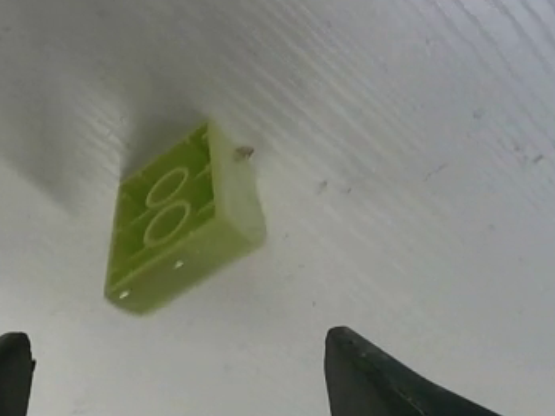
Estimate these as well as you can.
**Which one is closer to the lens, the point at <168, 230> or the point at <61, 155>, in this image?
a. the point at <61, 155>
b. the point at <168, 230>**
b. the point at <168, 230>

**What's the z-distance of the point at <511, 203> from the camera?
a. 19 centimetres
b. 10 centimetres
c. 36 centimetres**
a. 19 centimetres

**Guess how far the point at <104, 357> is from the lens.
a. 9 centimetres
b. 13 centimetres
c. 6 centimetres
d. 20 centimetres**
d. 20 centimetres

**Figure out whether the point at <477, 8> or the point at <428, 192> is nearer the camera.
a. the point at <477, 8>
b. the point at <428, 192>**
a. the point at <477, 8>

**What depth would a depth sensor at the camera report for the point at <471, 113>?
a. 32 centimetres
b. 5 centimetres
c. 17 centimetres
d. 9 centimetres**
c. 17 centimetres

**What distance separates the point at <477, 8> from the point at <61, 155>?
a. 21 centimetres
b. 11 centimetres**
b. 11 centimetres

